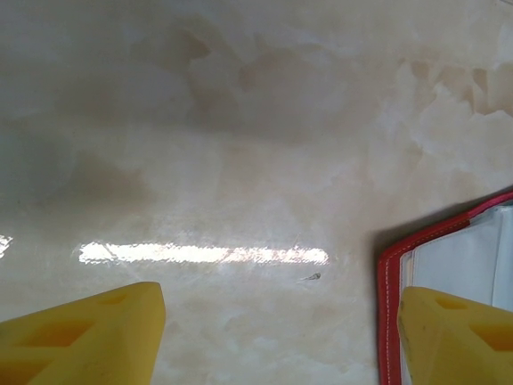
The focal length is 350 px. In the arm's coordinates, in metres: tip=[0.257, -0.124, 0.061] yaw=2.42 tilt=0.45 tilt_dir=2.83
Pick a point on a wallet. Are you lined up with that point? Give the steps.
Wallet: pixel (500, 255)
Going straight down, the gripper lands at: (230, 228)
Offset right in the picture ≈ 0.152 m
Offset up in the picture ≈ -0.039 m
Picture right, in the arm's axes = (cos(yaw), sin(yaw)) = (cos(2.42), sin(2.42)) = (-0.751, 0.661)
Picture up, in the arm's axes = (-sin(yaw), cos(yaw)) = (-0.661, -0.751)
Move = offset right × picture right + offset up × picture up = 0.152 × (-0.751, 0.661) + (-0.039) × (-0.661, -0.751) = (-0.088, 0.130) m
Target = tip + move = (0.257, -0.124) + (-0.088, 0.130) = (0.169, 0.006) m
Distance to move = √((-0.088)² + 0.130²) = 0.157 m
Lined up (within 0.02 m)? 0.157 ≥ 0.02, so no
